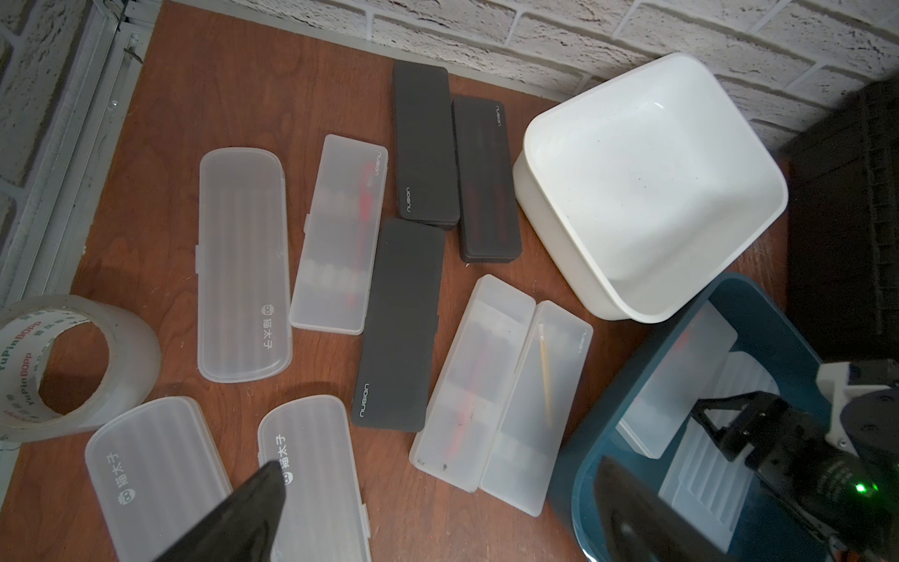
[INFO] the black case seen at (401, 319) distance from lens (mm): 315
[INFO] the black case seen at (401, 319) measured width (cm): 7.0
